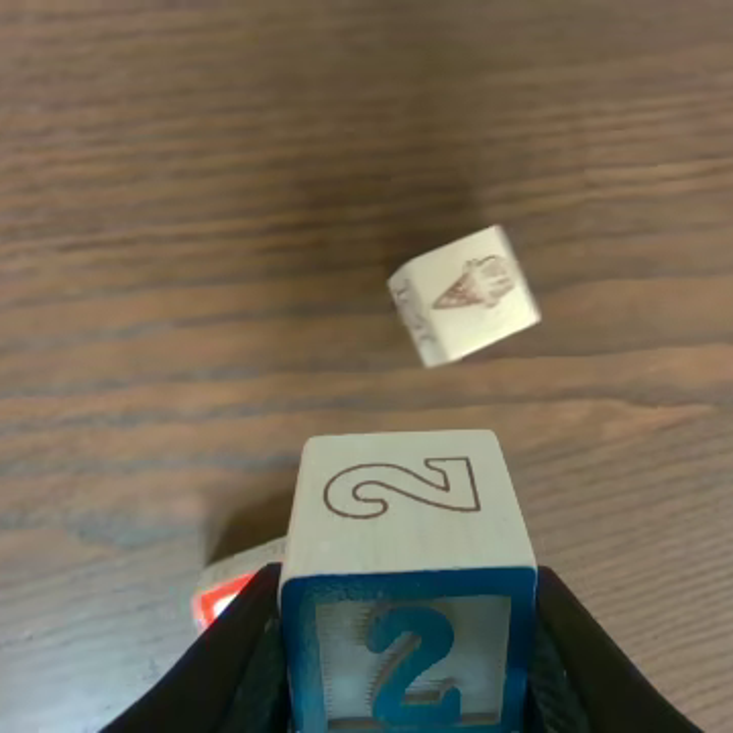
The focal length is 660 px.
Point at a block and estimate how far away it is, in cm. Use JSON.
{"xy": [408, 581], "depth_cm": 7.3}
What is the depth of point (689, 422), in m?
0.226
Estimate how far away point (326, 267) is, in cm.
20.6
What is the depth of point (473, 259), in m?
0.184
